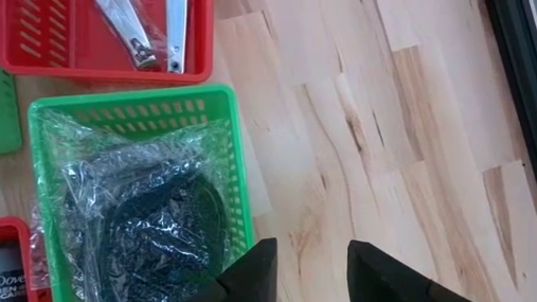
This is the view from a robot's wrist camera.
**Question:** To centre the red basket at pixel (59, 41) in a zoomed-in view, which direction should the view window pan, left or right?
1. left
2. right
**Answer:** 1

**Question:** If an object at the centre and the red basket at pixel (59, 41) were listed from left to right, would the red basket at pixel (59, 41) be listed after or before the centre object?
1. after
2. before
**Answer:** 2

